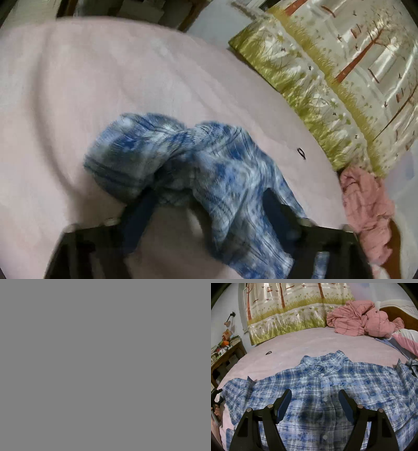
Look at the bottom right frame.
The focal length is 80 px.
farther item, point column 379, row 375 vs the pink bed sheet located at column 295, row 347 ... the pink bed sheet located at column 295, row 347
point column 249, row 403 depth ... 20.3 cm
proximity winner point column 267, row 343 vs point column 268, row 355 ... point column 268, row 355
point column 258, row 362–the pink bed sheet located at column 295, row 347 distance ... 28.3 cm
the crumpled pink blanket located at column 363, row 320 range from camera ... 50.0 cm
